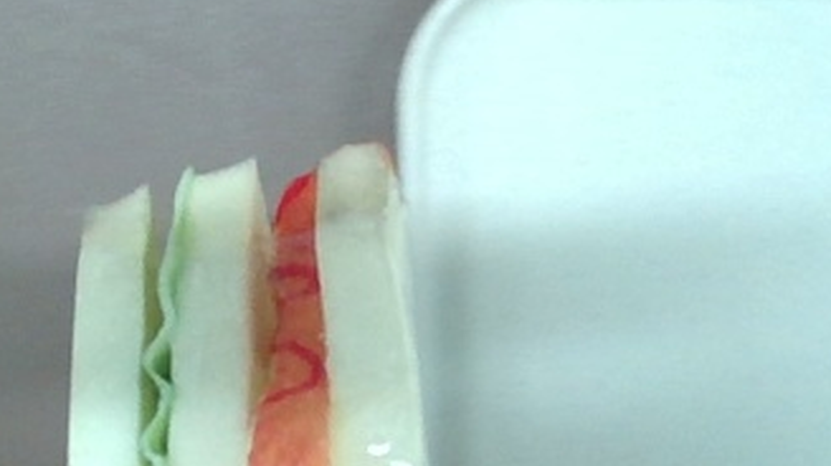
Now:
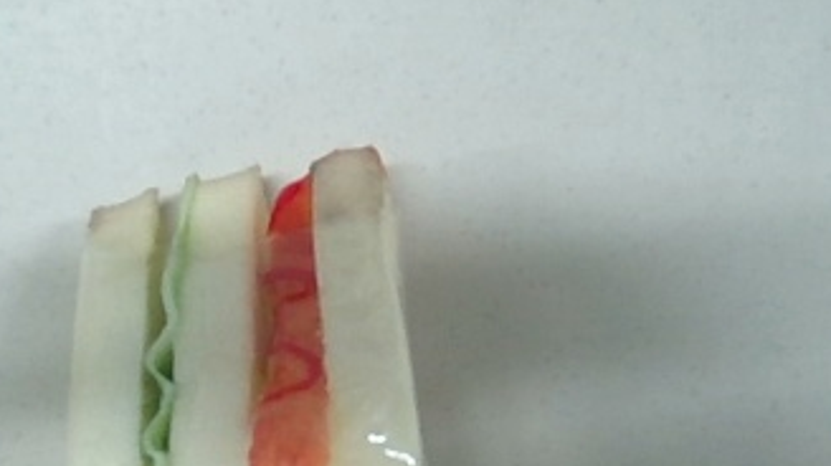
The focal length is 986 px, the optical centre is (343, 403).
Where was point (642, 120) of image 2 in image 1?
out of view
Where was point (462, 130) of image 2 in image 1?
out of view
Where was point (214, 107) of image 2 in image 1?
[771, 101]
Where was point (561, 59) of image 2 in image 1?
out of view
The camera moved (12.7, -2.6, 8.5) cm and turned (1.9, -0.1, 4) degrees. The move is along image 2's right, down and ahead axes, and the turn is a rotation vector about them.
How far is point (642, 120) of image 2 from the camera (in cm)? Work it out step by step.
In image 1: out of view, so can't triangulate
Depth ≈ 17.6 cm
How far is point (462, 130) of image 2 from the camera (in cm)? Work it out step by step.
In image 1: out of view, so can't triangulate
Depth ≈ 17.4 cm
